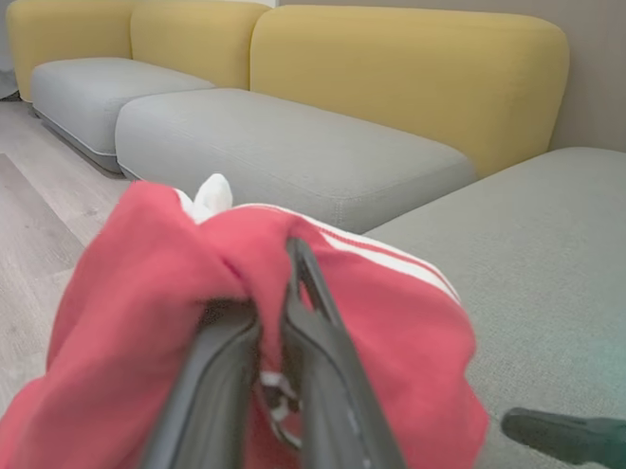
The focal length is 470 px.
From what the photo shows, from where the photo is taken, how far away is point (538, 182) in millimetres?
998

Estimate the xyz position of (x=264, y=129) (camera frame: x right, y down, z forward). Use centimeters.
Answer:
(-13.6, -29.2, 126.0)

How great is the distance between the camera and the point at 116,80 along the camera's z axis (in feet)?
6.169

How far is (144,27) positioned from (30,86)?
730mm

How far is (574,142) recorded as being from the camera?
1381mm

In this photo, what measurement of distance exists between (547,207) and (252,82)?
56.74 inches

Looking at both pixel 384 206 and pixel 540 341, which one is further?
pixel 384 206

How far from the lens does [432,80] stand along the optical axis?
133.5 centimetres

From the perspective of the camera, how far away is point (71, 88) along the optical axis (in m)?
1.946

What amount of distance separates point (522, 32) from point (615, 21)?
276mm

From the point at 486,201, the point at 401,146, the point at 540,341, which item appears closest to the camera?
the point at 540,341

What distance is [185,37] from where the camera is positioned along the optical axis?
7.295ft

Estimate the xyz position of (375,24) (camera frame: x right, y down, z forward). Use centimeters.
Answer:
(19.9, -67.9, 145.9)

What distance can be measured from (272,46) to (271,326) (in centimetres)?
190.7

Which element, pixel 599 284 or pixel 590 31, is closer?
pixel 599 284

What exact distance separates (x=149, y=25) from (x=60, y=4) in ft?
1.657

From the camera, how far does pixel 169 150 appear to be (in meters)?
1.387

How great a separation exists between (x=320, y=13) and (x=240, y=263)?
176.7 centimetres

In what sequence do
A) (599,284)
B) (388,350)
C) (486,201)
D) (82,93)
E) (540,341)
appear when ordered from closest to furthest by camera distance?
1. (388,350)
2. (540,341)
3. (599,284)
4. (486,201)
5. (82,93)

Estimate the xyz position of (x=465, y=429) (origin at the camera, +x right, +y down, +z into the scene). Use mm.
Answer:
(36, 47, 117)

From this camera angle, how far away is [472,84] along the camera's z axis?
4.101 ft

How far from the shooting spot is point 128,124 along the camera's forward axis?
158.6 centimetres

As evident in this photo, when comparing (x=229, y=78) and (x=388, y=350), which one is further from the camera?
(x=229, y=78)
